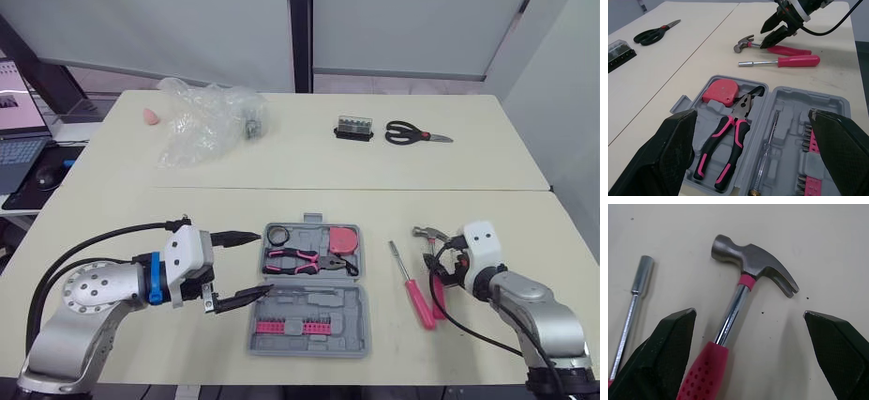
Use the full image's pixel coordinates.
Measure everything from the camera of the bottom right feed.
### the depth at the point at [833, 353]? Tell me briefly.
Roughly 7.2 cm from the viewpoint.

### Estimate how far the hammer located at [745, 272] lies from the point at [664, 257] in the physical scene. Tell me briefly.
Estimated: 7.1 cm.

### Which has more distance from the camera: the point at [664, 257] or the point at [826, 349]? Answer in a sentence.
I'd go with the point at [664, 257].

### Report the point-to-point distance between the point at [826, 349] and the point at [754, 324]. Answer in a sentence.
The distance is about 5.2 cm.

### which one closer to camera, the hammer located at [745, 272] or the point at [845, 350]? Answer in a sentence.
The closer one is the point at [845, 350].

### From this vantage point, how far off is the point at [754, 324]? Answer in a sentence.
The point at [754, 324] sits about 11.9 cm away.

